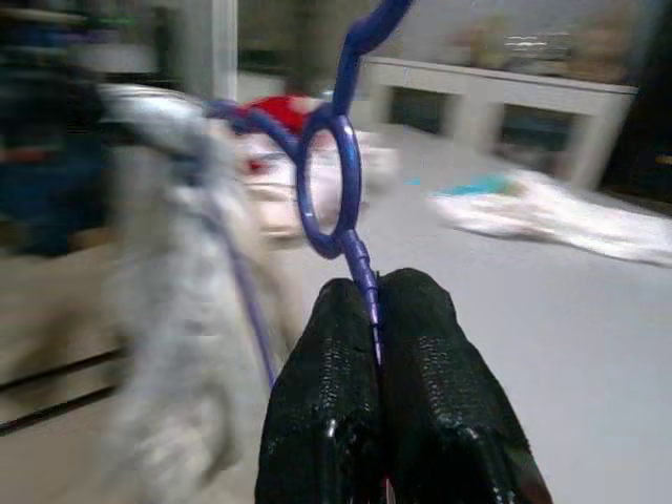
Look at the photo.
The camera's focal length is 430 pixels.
Question: In the actual world, point 281,185 is how far from point 357,314 in centimeters?
Answer: 44.0

Question: At what distance from the camera does point 479,231 appear in centimeters?
Answer: 56.4

Question: please estimate depth for point 457,340
In centimeters, please.
Answer: 6.9

Question: I want to know how far point 442,318 is from the camera. In centimeters, please.
Answer: 7.4

